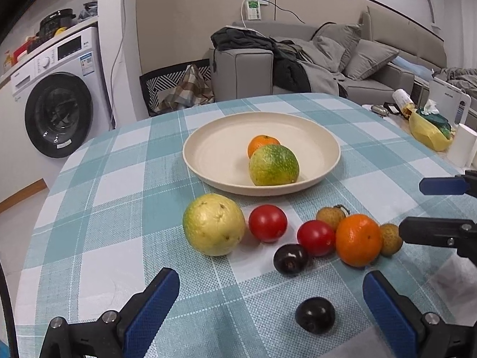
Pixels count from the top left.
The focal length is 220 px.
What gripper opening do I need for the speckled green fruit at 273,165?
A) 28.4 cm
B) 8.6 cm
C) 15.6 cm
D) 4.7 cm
D

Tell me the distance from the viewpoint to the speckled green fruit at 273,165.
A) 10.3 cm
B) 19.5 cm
B

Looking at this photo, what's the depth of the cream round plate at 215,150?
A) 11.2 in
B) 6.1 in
A

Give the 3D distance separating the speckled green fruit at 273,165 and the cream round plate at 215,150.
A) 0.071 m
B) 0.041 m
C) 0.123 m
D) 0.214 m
C

